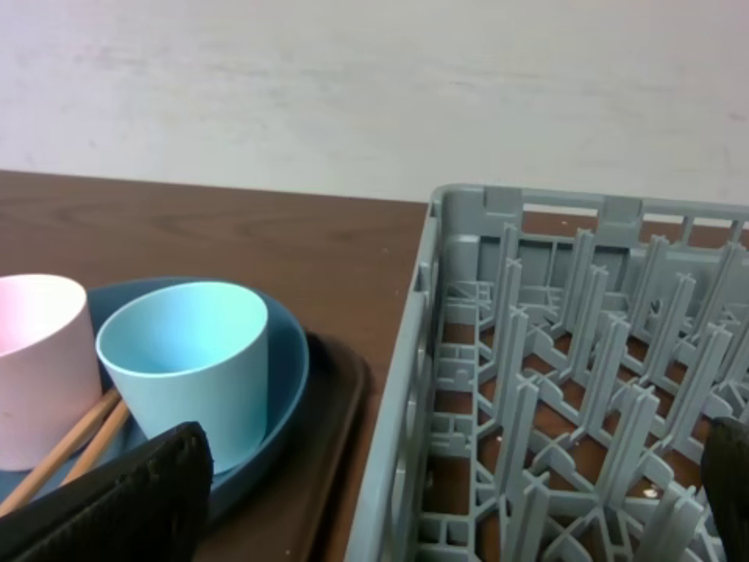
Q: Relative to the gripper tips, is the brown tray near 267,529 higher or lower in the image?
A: lower
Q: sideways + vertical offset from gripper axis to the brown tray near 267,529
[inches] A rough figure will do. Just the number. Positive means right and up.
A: -3, -6
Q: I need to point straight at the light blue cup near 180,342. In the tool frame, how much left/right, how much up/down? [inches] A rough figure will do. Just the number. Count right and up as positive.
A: -6, -3
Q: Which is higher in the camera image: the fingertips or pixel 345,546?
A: the fingertips
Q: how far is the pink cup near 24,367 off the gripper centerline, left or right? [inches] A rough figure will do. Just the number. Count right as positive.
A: -8
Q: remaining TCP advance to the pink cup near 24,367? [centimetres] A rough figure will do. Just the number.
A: 12
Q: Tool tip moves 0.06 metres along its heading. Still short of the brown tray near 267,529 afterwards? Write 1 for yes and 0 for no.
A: 1
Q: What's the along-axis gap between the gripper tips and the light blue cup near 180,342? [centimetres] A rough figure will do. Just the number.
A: 17
